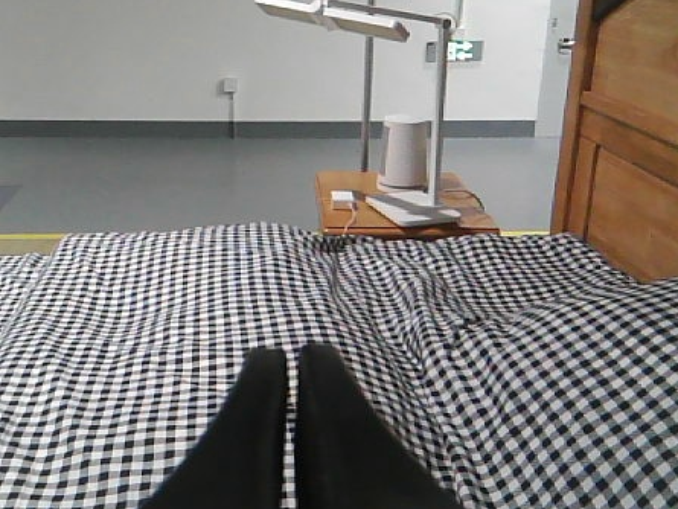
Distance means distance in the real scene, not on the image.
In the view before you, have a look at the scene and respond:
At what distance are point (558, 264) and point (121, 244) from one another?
794 mm

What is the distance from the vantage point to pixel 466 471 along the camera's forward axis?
82.3 cm

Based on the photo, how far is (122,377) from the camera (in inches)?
36.26

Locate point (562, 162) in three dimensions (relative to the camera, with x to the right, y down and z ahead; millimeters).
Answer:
(459, -190, 1581)

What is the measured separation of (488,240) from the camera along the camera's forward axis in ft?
4.96

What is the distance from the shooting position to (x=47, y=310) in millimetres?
1121

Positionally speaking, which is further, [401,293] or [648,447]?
[401,293]

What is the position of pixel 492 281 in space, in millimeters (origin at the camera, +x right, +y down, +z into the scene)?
(268, 46, 1342)

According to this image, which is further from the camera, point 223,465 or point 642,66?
point 642,66

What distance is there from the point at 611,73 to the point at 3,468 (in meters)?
1.22

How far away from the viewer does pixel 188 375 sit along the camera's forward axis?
36.00 inches

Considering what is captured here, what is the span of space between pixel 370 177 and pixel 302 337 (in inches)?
43.84

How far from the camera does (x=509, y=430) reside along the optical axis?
84.7 centimetres

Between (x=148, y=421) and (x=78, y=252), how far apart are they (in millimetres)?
605

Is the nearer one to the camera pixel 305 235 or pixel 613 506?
pixel 613 506

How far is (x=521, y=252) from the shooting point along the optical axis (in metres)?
1.46

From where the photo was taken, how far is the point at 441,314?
3.635ft

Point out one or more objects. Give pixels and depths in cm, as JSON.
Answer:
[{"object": "white desk lamp", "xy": [369, 17], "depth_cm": 145.4}, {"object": "white cylinder", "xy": [404, 151], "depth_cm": 192.4}, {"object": "bed", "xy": [110, 329], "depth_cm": 106.2}]
